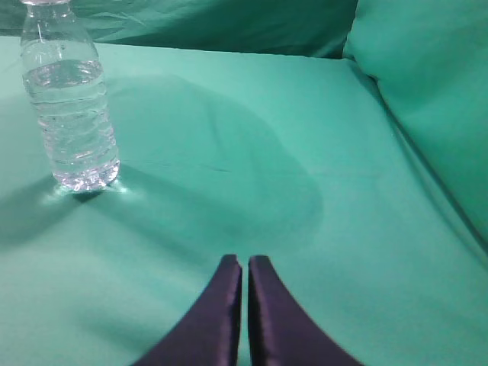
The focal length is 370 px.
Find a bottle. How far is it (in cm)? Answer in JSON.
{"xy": [63, 72], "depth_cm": 28.0}
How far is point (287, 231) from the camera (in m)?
0.323
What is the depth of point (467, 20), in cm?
33.6
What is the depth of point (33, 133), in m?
0.419
